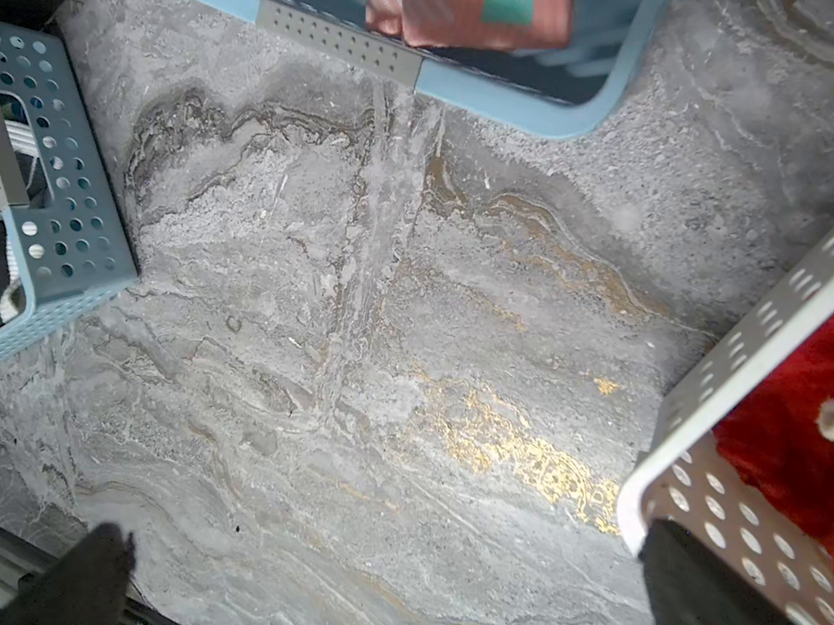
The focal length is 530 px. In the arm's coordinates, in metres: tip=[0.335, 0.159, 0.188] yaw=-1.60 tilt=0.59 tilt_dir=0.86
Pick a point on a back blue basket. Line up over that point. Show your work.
Back blue basket: pixel (67, 236)
Going straight down, the gripper lands at: (568, 333)
Gap right in the picture ≈ -0.330 m
Gap up in the picture ≈ 0.032 m
Picture right, in the arm's axes = (cos(yaw), sin(yaw)) = (cos(-1.60), sin(-1.60)) = (-0.029, -1.000)
Picture up, in the arm's axes = (-sin(yaw), cos(yaw)) = (1.000, -0.029)
Move = gap right × picture right + gap up × picture up = -0.330 × (-0.029, -1.000) + 0.032 × (1.000, -0.029) = (0.042, 0.329) m
New position = tip + move = (0.335, 0.159) + (0.042, 0.329) = (0.377, 0.488) m
Length of the move = √(0.042² + 0.329²) = 0.332 m
Lined up already (within 0.02 m)? 0.332 ≥ 0.02, so no
